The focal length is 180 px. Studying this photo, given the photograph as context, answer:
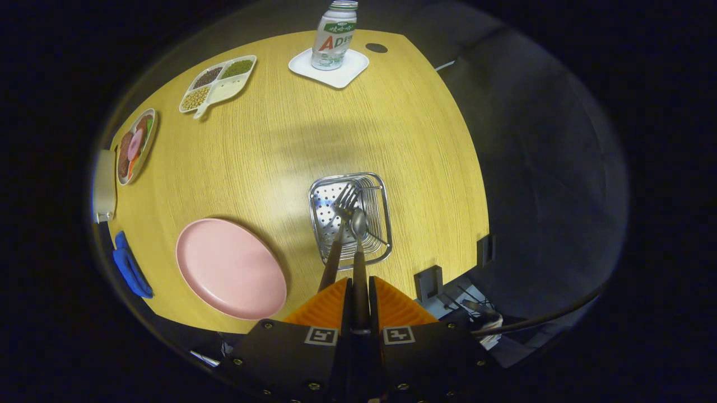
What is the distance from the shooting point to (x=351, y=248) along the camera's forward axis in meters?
0.278

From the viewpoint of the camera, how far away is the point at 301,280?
0.873ft

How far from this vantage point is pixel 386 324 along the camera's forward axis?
75 millimetres

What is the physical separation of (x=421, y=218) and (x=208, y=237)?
365mm

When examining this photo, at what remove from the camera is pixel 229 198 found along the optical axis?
22.9cm

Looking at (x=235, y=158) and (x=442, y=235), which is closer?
(x=235, y=158)

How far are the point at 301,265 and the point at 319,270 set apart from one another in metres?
0.030

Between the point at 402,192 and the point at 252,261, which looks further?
the point at 402,192

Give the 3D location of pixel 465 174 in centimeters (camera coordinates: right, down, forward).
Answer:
(22.2, -8.4, 34.4)

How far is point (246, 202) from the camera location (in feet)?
0.781

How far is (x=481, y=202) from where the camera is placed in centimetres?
36.2

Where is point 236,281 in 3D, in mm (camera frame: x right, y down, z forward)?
(-207, 139, 229)

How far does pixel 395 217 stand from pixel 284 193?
0.599ft

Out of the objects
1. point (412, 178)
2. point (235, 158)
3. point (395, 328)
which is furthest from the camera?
point (412, 178)

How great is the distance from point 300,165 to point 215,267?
242 mm

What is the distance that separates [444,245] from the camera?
336 millimetres

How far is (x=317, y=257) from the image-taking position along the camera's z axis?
0.272m

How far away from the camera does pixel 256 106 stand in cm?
22.8

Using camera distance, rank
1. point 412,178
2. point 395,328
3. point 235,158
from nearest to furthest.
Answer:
point 395,328 → point 235,158 → point 412,178

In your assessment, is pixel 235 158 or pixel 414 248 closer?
pixel 235 158

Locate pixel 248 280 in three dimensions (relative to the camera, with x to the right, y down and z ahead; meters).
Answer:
(-0.182, 0.132, 0.235)

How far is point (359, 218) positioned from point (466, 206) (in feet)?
0.799

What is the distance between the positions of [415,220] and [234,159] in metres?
0.325
